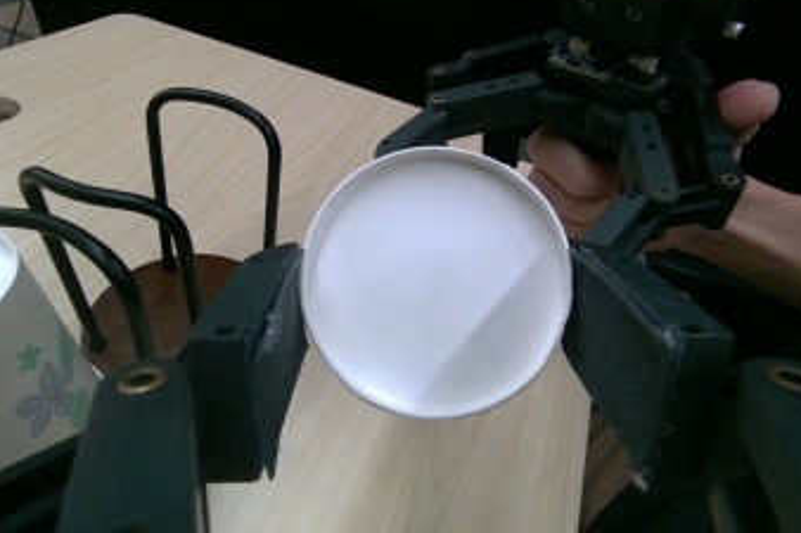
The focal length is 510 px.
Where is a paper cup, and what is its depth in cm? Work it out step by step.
Location: (437, 280)
Edges: (436, 148), (436, 418)
Size in pixels = 418 − 148 = 270 px
Physical size ≈ 4.8 cm
Distance = focal length × physical size ÷ size in pixels = 510 × 4.8 ÷ 270 = 9.1 cm
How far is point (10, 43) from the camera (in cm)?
161.0
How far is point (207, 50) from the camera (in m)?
0.568
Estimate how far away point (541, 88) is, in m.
0.219
